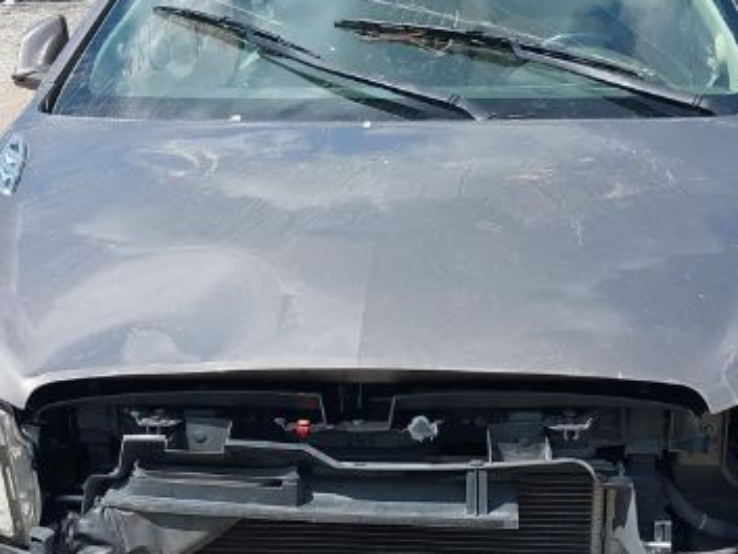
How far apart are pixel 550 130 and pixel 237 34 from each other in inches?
36.3

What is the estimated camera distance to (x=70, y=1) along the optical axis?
59.9ft

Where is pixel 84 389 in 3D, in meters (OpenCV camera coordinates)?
(-0.50, 0.20, 2.44)

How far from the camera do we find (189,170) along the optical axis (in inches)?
122

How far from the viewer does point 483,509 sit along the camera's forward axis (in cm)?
234

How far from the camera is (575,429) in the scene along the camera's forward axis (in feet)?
8.01

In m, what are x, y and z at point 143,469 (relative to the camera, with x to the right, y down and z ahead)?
(-0.39, 0.33, 2.43)

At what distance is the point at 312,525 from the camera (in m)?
2.39

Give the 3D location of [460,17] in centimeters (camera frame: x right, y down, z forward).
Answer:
(24, -68, 372)

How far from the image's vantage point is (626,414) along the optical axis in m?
2.51

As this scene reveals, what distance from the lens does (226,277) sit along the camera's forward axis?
2.61 meters

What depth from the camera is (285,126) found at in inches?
131

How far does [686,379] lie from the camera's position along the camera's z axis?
2377mm

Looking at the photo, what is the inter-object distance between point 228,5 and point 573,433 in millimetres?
1846

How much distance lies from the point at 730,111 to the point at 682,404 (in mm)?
1227
